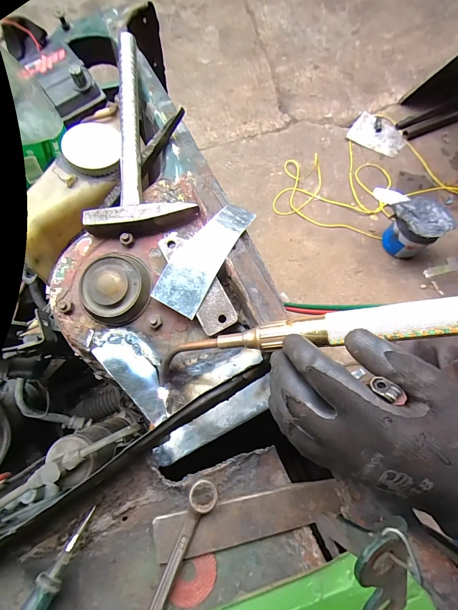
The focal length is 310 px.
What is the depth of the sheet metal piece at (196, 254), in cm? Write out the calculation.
Edge pixels: (235, 205), (171, 309)
Physical size parallel to the image plane ~ 13.0 cm
Apparent size = sqrt((235 - 171)**2 + (309 - 205)**2) = 122 px
Distance from the camera = focal length * physical size / apparent size = 310 * 13.0 / 122 = 33.0 cm
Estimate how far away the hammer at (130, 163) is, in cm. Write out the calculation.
Edge pixels: (119, 35), (188, 220)
Physical size parallel to the image plane ~ 23.3 cm
Apparent size = sqrt((188 - 119)**2 + (220 - 35)**2) = 197 px
Distance from the camera = focal length * physical size / apparent size = 310 * 23.3 / 197 = 36.7 cm
